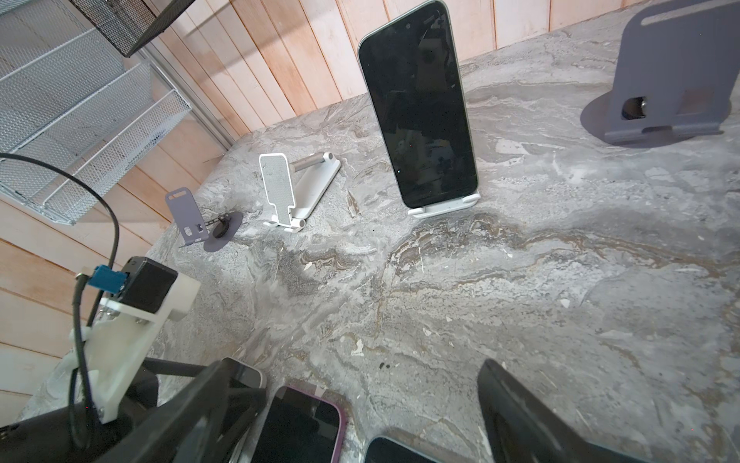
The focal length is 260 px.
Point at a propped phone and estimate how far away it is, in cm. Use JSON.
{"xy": [419, 105], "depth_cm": 21.5}
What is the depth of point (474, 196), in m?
0.236
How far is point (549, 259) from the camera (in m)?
0.195
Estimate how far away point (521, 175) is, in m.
0.247
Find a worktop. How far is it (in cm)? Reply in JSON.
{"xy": [561, 280], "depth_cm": 18.3}
